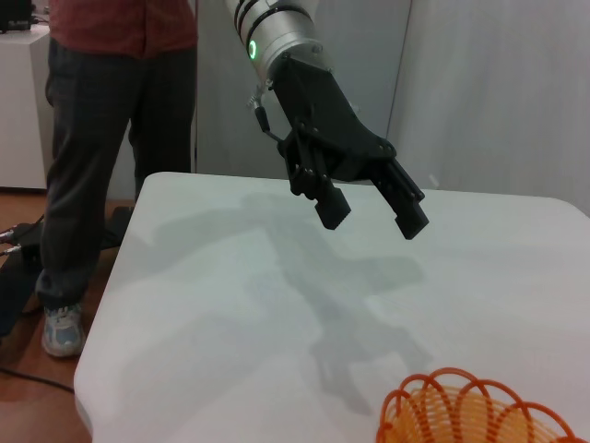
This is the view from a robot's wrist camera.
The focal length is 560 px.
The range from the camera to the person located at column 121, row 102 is 113.1 cm.
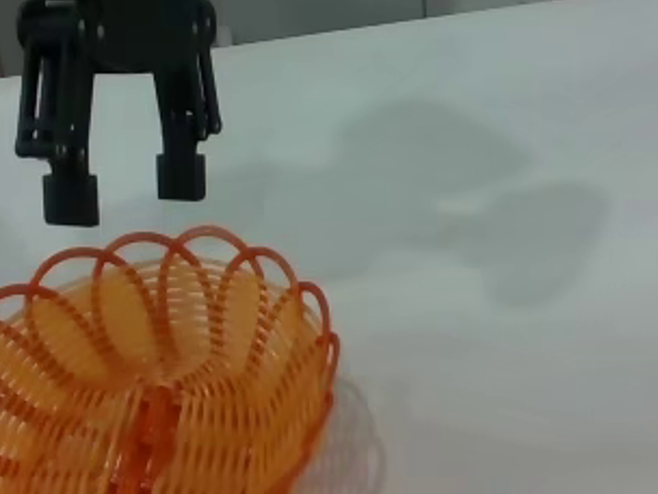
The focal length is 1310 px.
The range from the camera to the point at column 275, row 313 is 49.5 cm.
